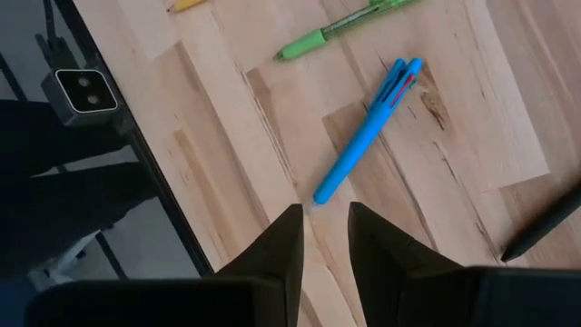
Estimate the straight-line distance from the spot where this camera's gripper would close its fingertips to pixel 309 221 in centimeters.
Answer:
16.4

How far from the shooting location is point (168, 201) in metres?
0.320

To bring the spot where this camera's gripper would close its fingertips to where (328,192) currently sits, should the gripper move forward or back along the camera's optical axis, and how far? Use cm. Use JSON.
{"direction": "forward", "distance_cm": 13.6}

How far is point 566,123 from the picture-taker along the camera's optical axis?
189 millimetres

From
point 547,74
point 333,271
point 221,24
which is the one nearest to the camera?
point 547,74

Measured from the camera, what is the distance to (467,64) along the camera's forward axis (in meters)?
0.199

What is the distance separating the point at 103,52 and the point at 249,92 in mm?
171

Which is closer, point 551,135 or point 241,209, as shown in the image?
point 551,135

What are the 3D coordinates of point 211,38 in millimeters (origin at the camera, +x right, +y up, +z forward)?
(-74, 110, 256)

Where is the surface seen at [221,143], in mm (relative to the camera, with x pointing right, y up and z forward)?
(-70, 20, 279)

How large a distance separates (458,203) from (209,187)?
0.226m

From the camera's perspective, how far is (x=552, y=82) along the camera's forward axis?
0.612 ft

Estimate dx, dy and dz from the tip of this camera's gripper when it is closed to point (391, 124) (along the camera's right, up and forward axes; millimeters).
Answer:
(63, 49, 116)

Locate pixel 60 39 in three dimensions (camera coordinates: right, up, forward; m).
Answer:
(-0.229, 0.121, 0.282)

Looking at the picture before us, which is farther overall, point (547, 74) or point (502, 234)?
point (502, 234)

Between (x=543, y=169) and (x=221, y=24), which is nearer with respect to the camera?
(x=543, y=169)

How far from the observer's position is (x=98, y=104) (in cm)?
28.2

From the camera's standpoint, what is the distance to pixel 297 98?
24.5 centimetres

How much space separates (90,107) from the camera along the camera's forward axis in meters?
0.275

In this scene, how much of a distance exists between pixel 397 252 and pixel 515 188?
0.638ft

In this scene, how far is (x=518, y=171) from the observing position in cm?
20.5

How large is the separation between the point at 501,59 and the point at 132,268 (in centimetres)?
182.3

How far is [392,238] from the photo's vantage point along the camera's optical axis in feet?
0.244

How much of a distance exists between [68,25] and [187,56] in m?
0.141

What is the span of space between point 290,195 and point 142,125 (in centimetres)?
17.5

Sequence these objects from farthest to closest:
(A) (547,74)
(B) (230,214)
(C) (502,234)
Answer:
1. (B) (230,214)
2. (C) (502,234)
3. (A) (547,74)

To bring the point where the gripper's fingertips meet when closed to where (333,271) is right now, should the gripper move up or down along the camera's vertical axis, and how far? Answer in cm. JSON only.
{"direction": "down", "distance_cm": 8.2}
